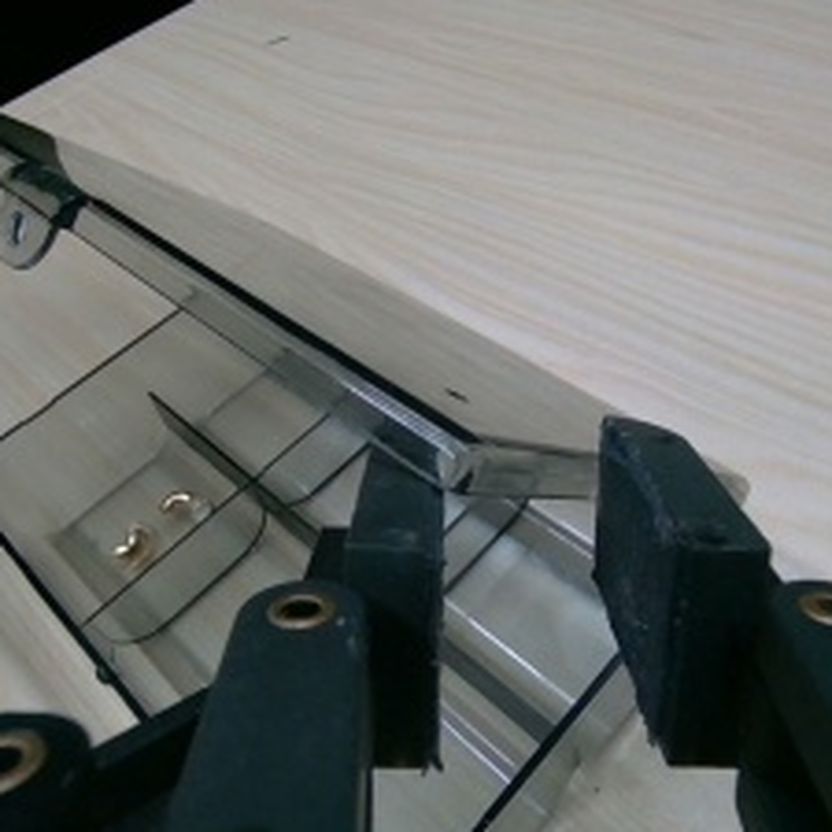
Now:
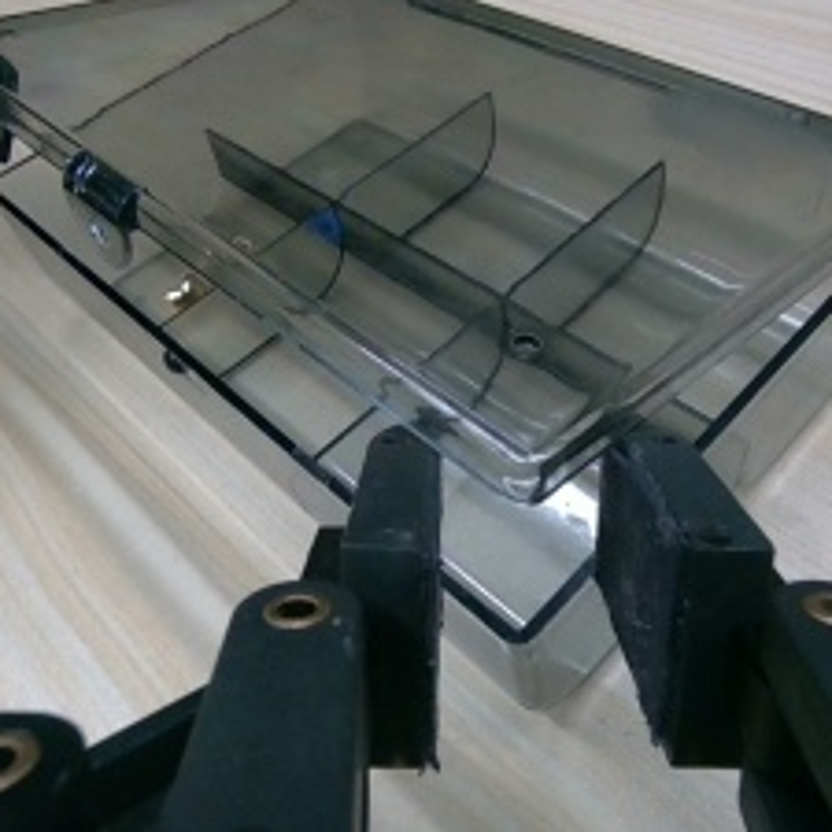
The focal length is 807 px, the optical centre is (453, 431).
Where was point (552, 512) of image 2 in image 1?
hidden
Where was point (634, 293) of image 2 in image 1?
[514, 547]
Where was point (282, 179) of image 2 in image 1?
[210, 446]
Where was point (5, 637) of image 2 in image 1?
out of view
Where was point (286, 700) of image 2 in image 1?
on the gripper
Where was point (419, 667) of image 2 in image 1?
on the gripper
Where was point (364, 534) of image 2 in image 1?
on the gripper
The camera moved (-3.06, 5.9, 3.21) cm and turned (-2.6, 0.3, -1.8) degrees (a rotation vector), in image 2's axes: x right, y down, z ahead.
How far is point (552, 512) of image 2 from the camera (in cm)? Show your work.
In image 1: hidden, so can't triangulate
Depth ~ 17.2 cm
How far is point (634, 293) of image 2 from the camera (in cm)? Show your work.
In image 1: (514, 547)
Lens distortion: small
Without the rotation = (514, 547) rotated by (2.6, -0.3, 1.8) degrees = (506, 512)
Parallax in y = 512 - 293 = 219 px
Pixels from centre = 512 - 431 = 81 px
Depth = (focal length * move down - pixels from centre * move ahead) / parallax = (807 * 5.9 - 81 * 3.21) / 219 = (4761.3 - 260.01) / 219 = 4501.29 / 219 = 20.6 cm
